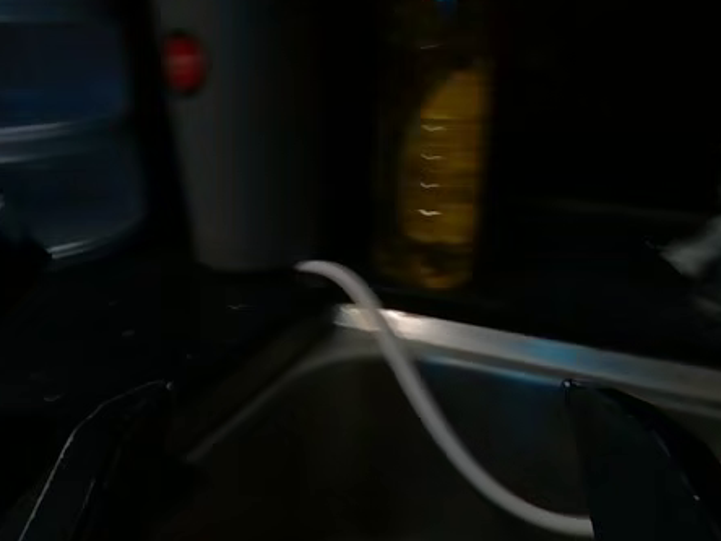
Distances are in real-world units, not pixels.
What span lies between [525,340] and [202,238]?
258 mm

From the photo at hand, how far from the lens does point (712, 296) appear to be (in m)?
0.440

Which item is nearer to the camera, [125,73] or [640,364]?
[640,364]

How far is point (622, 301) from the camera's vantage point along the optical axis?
0.459 meters

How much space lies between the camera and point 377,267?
0.514 metres

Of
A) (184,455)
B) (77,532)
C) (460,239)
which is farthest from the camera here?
(460,239)

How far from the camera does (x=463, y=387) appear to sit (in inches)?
17.68

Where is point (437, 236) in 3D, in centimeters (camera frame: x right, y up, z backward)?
(5.7, 2.6, -49.3)

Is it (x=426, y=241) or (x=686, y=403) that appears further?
(x=426, y=241)

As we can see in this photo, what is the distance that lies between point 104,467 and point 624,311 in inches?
16.80

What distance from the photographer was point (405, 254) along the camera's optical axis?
0.501 meters

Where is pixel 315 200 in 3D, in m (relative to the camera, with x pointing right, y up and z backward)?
(-0.035, 0.054, -0.506)

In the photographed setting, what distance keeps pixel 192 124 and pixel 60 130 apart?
0.117 m

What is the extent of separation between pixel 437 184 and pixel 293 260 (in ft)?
0.411

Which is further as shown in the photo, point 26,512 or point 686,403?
point 686,403

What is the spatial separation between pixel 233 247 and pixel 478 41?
0.232m

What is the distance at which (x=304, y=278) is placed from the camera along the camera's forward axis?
0.500 metres

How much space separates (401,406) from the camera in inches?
17.81

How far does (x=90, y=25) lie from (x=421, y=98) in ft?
0.900

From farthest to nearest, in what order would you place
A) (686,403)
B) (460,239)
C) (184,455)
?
(460,239), (686,403), (184,455)

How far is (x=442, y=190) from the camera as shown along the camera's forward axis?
0.485 meters

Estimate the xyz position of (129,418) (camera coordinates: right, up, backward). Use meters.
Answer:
(-0.030, -0.019, -0.082)

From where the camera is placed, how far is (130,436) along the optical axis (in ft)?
0.262
